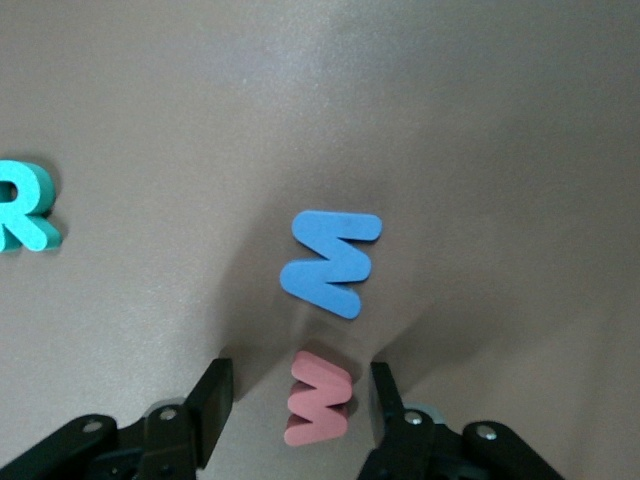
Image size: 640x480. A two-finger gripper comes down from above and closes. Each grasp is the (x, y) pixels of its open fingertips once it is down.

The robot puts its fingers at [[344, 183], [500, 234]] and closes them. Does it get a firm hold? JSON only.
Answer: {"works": false, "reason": "slips"}

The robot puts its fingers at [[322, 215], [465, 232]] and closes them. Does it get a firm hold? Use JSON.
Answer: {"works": false, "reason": "finger_hits_object"}

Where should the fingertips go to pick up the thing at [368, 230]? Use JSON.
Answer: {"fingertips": [[259, 244], [397, 273]]}

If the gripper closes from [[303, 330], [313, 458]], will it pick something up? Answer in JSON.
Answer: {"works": true}

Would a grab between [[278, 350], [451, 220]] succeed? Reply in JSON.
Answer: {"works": false, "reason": "slips"}

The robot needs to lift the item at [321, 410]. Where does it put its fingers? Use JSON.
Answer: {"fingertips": [[260, 393], [378, 402]]}

